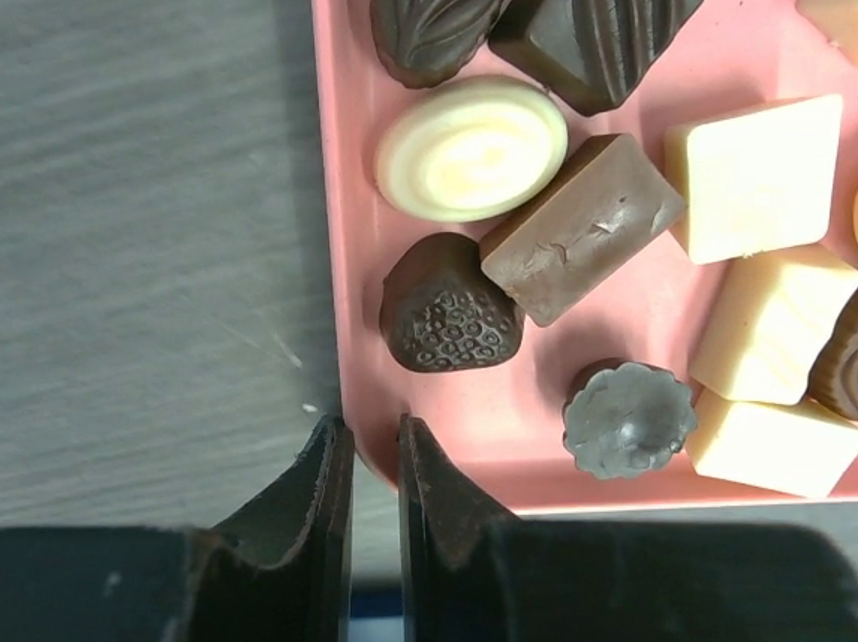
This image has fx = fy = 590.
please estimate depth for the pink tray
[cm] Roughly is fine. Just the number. 11
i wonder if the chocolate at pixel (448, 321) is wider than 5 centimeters No.
